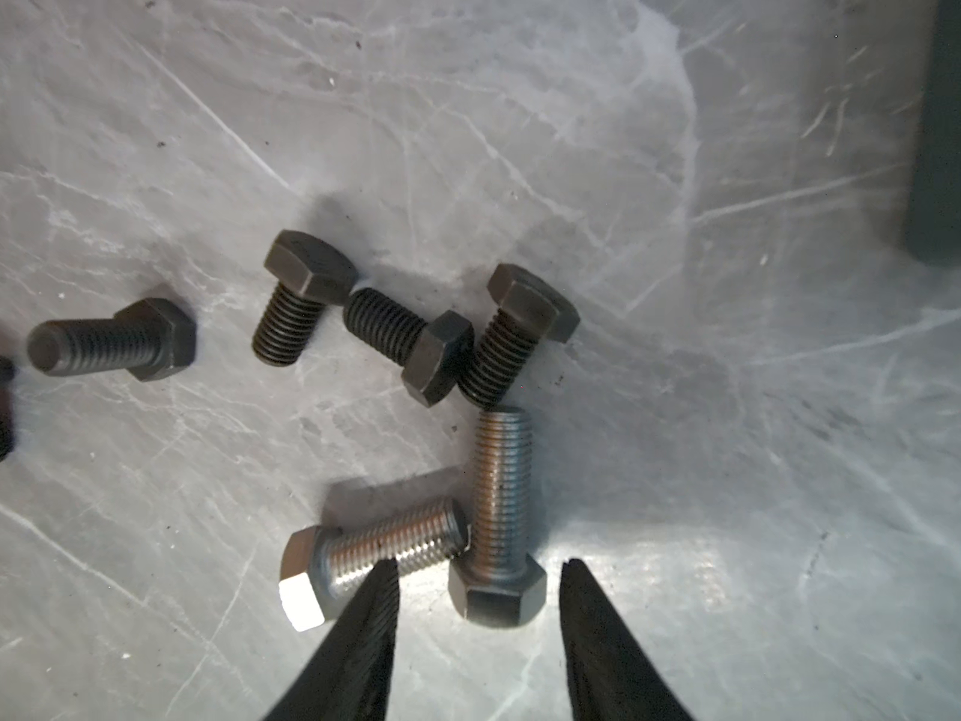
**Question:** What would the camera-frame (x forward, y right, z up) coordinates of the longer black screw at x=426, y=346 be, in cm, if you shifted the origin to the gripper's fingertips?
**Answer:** (0.4, -1.2, 5.1)

